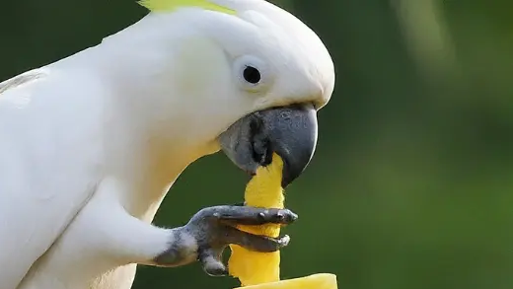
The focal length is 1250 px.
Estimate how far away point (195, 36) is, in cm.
59.3
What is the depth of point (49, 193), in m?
0.569
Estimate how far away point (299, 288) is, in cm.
55.2
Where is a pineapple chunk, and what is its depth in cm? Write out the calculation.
Location: (263, 199)
Edge pixels: (251, 284), (273, 155)
Apparent size = sqrt((273 - 251)^2 + (284 - 155)^2) = 131 px
Actual size: about 6.1 cm
Depth = focal length * actual size / apparent size = 1250 * 6.1 / 131 = 58.2 cm
